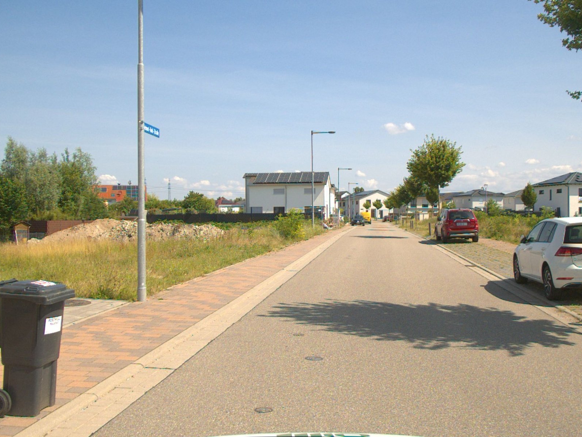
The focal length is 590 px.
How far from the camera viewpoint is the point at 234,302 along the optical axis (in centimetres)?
1007

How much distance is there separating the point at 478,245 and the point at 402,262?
8877mm

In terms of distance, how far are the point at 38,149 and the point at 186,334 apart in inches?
2406

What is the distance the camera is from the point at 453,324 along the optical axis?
8.52 meters

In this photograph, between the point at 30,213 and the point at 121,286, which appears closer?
the point at 121,286

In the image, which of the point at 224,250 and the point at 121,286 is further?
the point at 224,250

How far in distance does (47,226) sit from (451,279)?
52.7 m

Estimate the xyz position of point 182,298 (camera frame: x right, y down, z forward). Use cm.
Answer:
(-192, 136, 1041)

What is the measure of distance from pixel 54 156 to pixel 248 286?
62.1 meters

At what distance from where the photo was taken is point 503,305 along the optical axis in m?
10.3

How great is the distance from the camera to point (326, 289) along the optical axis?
12107 mm

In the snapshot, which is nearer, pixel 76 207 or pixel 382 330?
pixel 382 330

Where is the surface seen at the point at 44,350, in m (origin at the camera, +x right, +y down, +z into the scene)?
(-1.80, 0.92, 4.30)

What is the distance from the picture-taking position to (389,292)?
1180 cm

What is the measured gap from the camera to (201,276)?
13.8m

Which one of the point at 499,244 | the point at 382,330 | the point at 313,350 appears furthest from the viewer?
the point at 499,244

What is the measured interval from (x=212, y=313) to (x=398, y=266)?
31.9 ft

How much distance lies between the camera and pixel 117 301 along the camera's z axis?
9820 mm

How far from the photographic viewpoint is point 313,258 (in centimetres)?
1958

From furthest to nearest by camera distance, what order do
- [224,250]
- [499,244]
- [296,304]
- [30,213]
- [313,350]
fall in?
[30,213] → [499,244] → [224,250] → [296,304] → [313,350]

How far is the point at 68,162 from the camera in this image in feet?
226

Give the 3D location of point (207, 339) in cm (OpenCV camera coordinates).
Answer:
(-103, 142, 727)

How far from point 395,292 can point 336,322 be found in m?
3.41
